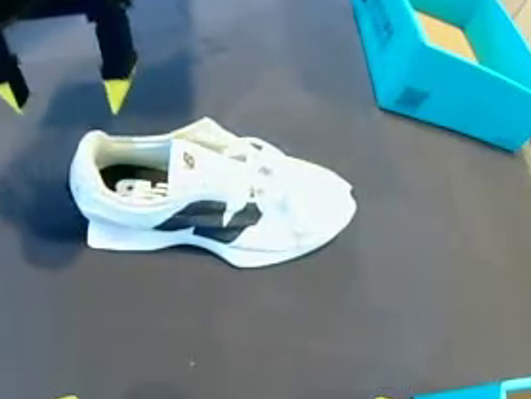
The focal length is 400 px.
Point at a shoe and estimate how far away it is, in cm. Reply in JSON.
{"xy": [211, 195], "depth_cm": 33.8}
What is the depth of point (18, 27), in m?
0.505
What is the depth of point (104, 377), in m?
0.359
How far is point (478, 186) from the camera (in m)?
0.528
